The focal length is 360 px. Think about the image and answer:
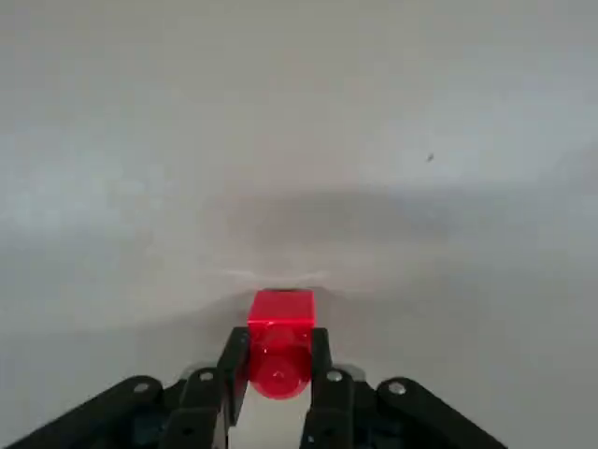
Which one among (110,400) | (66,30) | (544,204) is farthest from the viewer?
(544,204)

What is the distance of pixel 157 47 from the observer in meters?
0.18

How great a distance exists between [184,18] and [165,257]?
123mm

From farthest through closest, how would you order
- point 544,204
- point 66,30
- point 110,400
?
point 544,204
point 66,30
point 110,400

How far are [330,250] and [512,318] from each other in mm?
112

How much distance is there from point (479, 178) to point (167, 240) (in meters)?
0.17

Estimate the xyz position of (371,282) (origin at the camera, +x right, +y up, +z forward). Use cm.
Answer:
(3.9, -2.9, 20.1)

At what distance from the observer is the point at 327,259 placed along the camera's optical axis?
19.8 cm

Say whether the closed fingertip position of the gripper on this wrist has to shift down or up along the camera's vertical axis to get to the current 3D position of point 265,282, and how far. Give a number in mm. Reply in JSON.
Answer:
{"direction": "up", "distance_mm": 22}

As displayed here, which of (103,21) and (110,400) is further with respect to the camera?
(103,21)

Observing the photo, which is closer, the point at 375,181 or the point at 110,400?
the point at 110,400

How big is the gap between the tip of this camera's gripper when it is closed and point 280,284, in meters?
0.05

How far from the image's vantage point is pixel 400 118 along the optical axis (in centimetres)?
19.0

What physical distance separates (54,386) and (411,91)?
24.6 centimetres

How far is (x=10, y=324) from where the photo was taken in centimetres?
18.8

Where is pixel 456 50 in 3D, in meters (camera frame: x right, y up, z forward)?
(0.082, 0.095, 0.189)

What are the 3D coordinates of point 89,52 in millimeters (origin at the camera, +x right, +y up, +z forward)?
(-106, 89, 180)

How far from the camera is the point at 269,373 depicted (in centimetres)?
13.8

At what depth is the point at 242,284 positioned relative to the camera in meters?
0.20

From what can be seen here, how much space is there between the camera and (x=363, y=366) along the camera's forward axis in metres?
0.21

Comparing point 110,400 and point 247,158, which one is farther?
point 247,158

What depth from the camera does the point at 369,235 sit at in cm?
19.8

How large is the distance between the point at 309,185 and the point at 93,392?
0.529ft

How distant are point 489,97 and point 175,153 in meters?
0.17

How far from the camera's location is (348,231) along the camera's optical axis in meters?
0.20

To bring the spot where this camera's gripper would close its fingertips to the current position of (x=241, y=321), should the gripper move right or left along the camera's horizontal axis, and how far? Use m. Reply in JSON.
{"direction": "left", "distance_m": 0.024}

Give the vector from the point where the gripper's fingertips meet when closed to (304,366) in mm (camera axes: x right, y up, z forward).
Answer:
(10, -2, -15)
